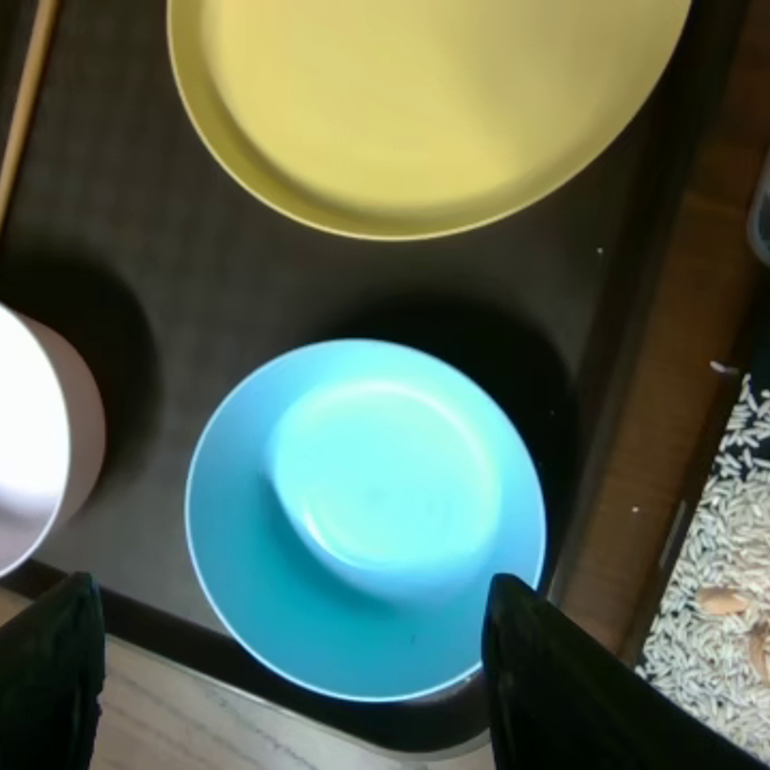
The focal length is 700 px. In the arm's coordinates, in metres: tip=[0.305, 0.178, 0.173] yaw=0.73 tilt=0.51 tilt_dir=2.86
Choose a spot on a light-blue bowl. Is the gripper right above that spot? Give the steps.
Light-blue bowl: pixel (368, 514)
Where the gripper would land: (416, 475)
Error right in the image ~ -0.018 m
Error up in the image ~ -0.016 m
Image right, in the arm's axes = (cos(yaw), sin(yaw)) = (cos(0.73), sin(0.73)) = (0.745, 0.667)
Image up, in the arm's axes = (-sin(yaw), cos(yaw)) = (-0.667, 0.745)
Move = error right * image right + error up * image up = -0.018 * (0.745, 0.667) + (-0.016) * (-0.667, 0.745) = (-0.003, -0.024) m
New position = tip + move = (0.305, 0.178) + (-0.003, -0.024) = (0.302, 0.154) m
Length of the move = sqrt((-0.003)**2 + (-0.024)**2) = 0.024 m
Lined up (within 0.02 m)? 0.024 >= 0.02, so no
